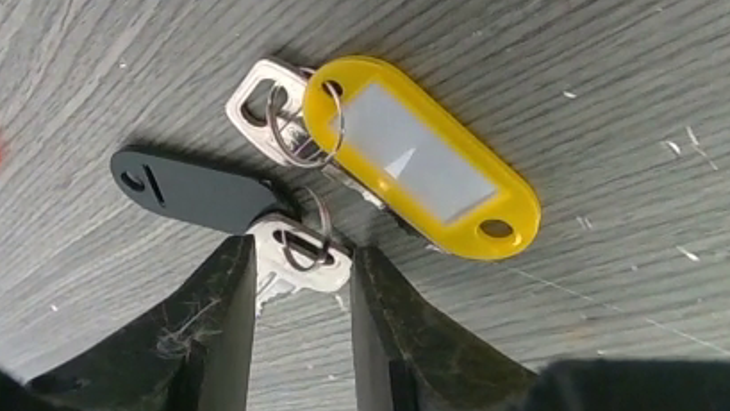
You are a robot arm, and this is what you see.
Looking at this photo, which side of the black-tagged key at [172, 186] holds the yellow-tagged key at [406, 147], left or right?
right

Would nudging the yellow-tagged key at [406, 147] leftward in the camera's view give it more room from the black-tagged key at [172, 186]?
no

